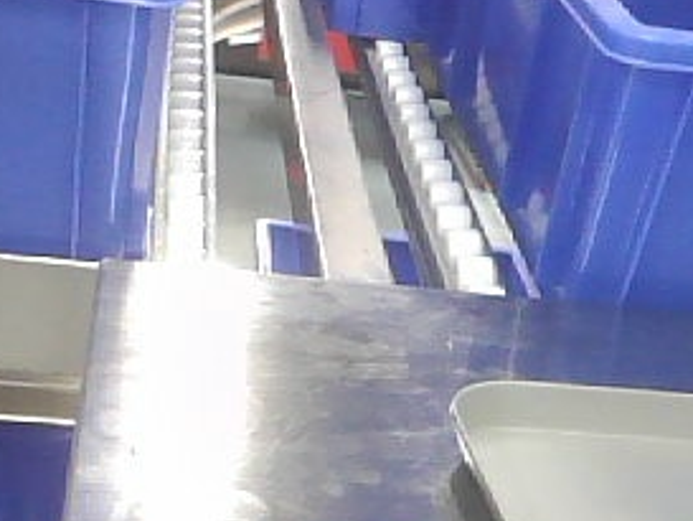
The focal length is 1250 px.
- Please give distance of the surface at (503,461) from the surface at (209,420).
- Around 10.8 cm, point to point.
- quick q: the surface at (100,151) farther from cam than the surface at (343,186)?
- no
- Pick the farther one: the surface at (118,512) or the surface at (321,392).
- The surface at (321,392) sits farther back.
